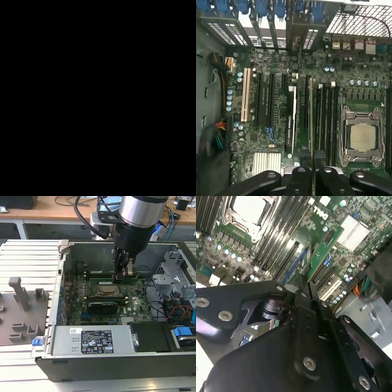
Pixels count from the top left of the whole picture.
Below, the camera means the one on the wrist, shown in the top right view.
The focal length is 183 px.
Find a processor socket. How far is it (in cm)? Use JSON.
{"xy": [362, 136], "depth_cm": 30.5}
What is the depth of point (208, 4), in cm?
19.3
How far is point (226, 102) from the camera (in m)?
0.30
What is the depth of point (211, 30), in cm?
23.8
